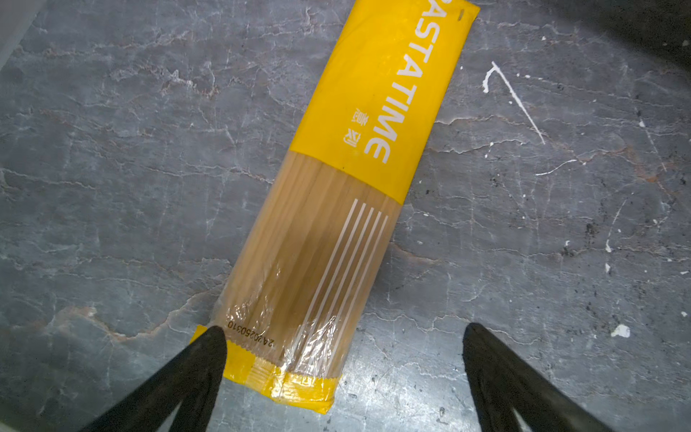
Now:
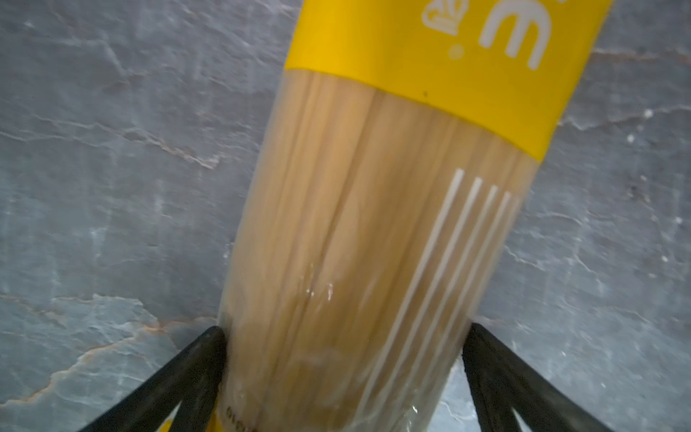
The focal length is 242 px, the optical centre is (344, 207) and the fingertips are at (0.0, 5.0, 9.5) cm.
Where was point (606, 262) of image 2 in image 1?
[491, 221]
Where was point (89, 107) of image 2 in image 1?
[214, 158]
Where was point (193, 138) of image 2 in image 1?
[264, 169]
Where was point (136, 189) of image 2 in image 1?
[233, 197]
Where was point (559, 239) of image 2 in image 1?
[461, 210]
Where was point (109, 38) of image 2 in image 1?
[228, 127]
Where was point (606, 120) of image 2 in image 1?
[471, 148]
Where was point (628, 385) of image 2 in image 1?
[526, 300]
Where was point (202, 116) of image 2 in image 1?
[269, 159]
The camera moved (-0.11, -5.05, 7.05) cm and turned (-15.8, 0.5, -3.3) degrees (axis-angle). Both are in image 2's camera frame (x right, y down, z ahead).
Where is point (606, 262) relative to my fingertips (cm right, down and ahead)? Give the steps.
Match in image 1: (491, 221)
Lens distortion: small
With the camera's turn undone = (491, 221) rotated by (15.8, -0.5, 3.3) degrees = (492, 162)
Disparity in x = 492 - 606 = -114 px
Pixels from centre = 492 - 344 = 148 px
Depth = (focal length * move right - pixels from centre * move ahead) / disparity = (242 * (-0.11) - 148 * 7.05) / (-114) = (-26.62 - 1043.4) / (-114) = -1070.02 / (-114) = 9.4 cm
Right of the camera = (x - centre x) * depth / focal length = (606 - 344) * 9.4 / 242 = 10.2 cm
Down from the camera = (y - centre y) * depth / focal length = (262 - 207) * 9.4 / 242 = 2.1 cm
From the fingertips = (right, down, depth) - fingertips = (10.2, 2.1, 9.4) - (0.0, 5.0, 9.5) = (10.2, -2.9, -0.1) cm
Would closing now pinch that exact spot? no
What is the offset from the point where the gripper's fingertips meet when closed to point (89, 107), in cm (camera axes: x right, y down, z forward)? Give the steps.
Match in image 1: (214, 158)
Lens distortion: small
With the camera's turn undone = (214, 158) rotated by (15.8, -0.5, 3.3) degrees = (202, 73)
Disparity in x = 202 - 89 = 113 px
Pixels from centre = 202 - 344 = -142 px
Depth = (focal length * move right - pixels from centre * move ahead) / disparity = (242 * (-0.11) - (-142) * 7.05) / 113 = (-26.62 - (-1001.1)) / 113 = 974.48 / 113 = 8.6 cm
Right of the camera ~ -9.1 cm
Down from the camera ~ -3.3 cm
From the fingertips = (right, down, depth) - fingertips = (-9.1, -3.3, 8.6) - (0.0, 5.0, 9.5) = (-9.1, -8.3, -0.9) cm
Would closing now pinch that exact spot? no
